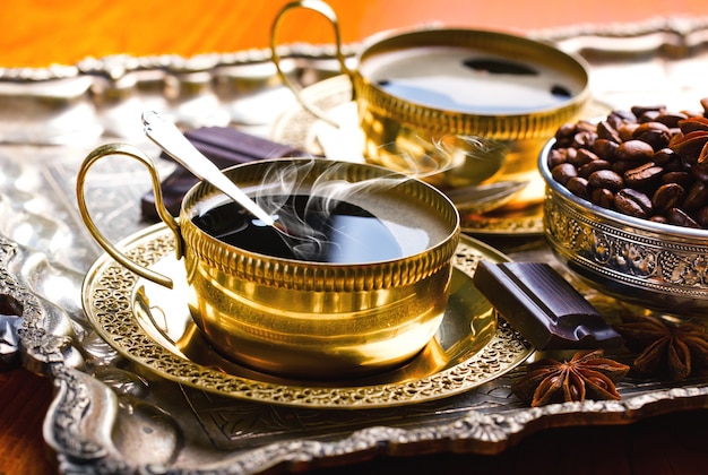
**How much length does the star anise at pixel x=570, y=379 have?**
3.4 cm

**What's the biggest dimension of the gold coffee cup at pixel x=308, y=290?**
10.2 cm

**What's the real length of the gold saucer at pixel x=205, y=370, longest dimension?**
13.0 cm

